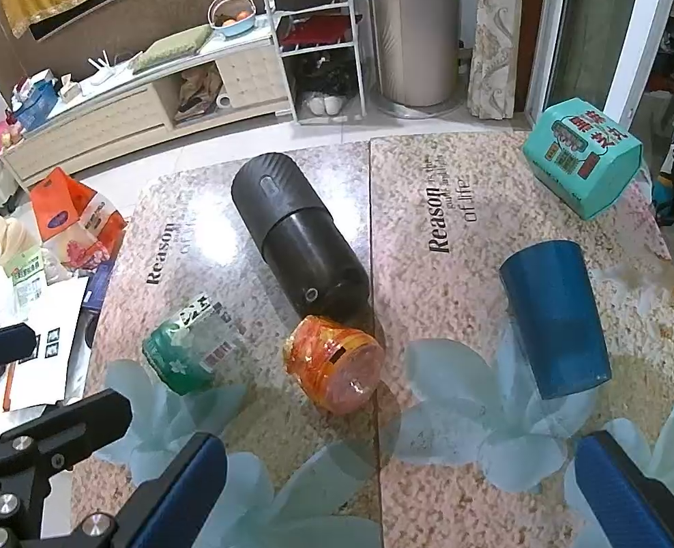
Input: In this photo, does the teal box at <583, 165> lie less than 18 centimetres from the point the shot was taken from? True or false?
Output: False.
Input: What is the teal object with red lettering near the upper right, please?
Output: It appears to be a teal package or box with red printed characters.
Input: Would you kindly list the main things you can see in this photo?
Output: I can see a speckled table with a flower pattern, a black cylindrical object, a blue cup, a teal package, a green container, an orange-wrapped container, an orange bag, a low cabinet, a white rack and parts of a gripper.
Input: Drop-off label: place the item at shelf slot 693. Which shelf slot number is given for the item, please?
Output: Shelf slot 693.
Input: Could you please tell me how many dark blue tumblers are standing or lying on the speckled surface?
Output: There is one dark blue tumbler on the speckled surface.
